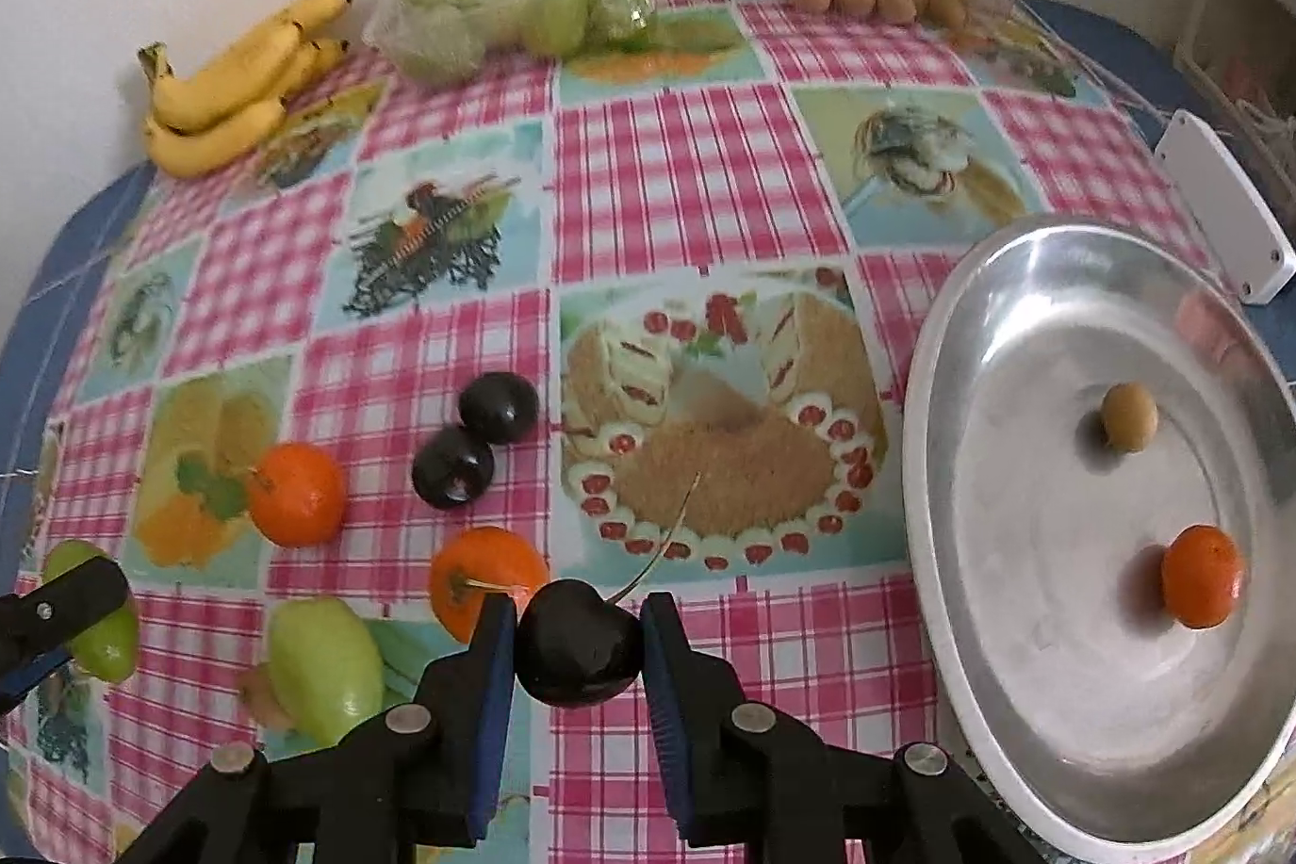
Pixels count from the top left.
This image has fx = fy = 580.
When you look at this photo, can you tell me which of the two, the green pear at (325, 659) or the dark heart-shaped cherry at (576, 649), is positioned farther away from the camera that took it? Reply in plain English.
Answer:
Between the dark heart-shaped cherry at (576, 649) and the green pear at (325, 659), the one that lies farther from the camera is the green pear.
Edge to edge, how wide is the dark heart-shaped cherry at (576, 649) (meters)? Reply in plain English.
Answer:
For the dark heart-shaped cherry at (576, 649), the width is 0.026m.
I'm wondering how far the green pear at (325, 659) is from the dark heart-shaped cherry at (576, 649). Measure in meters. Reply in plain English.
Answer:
As the crow flies, the dark heart-shaped cherry at (576, 649) to the green pear at (325, 659) is 0.095m.
